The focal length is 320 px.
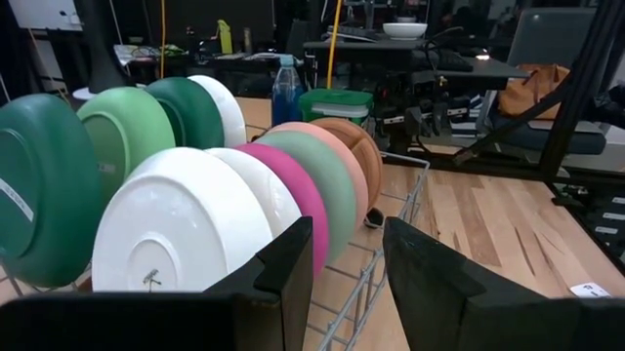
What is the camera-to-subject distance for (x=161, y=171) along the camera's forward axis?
10.54 inches

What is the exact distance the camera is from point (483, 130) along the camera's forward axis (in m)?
2.25

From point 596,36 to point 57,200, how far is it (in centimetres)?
95.8

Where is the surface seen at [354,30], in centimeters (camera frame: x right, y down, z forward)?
(15.6, -59.4, 126.1)

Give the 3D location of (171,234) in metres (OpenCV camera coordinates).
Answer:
(-0.117, 0.046, 0.256)

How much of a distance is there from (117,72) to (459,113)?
207.1 cm

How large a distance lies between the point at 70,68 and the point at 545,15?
4.68 metres

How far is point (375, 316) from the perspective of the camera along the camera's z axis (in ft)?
1.42

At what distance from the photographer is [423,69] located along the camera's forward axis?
0.69 meters

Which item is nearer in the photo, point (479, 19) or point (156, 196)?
point (156, 196)

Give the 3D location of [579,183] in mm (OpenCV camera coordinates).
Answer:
(671, 13, 793)

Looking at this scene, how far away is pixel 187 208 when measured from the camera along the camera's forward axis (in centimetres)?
24.8

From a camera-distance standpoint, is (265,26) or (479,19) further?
(479,19)

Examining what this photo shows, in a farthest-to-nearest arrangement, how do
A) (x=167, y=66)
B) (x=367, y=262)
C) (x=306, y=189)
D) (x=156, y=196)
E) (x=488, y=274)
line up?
(x=167, y=66) > (x=367, y=262) > (x=306, y=189) > (x=156, y=196) > (x=488, y=274)

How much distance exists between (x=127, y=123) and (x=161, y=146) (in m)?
0.06

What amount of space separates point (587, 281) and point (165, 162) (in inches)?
24.82

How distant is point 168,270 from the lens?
0.26 meters

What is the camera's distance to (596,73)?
67.1cm

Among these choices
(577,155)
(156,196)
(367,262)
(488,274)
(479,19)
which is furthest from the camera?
(479,19)

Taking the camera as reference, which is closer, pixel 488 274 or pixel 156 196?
pixel 488 274

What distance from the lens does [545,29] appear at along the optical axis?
206.3 cm

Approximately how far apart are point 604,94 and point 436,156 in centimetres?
52.3

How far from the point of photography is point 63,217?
1.100 feet
